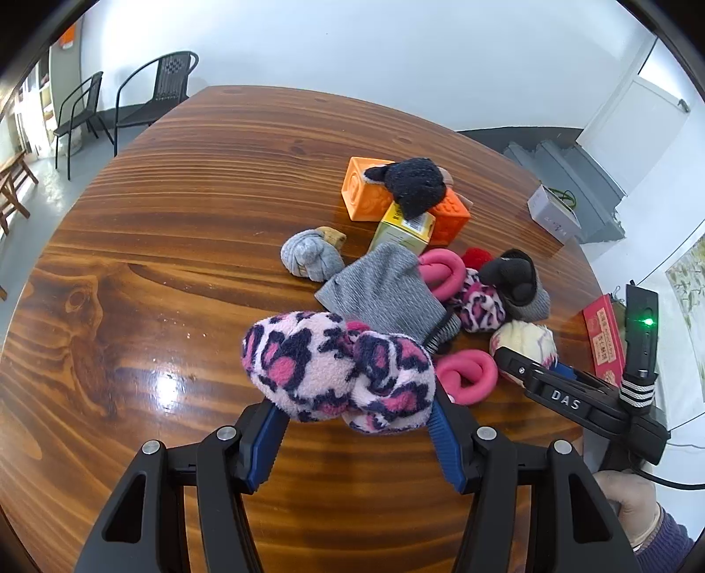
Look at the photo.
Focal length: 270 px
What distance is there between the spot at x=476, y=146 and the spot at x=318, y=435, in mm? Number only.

727

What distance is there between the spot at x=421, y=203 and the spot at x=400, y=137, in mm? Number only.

341

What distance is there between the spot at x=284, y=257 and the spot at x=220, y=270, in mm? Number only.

60

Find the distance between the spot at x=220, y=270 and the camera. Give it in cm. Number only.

21.3

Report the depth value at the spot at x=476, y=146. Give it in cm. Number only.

56.3

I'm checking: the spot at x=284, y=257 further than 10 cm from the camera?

yes

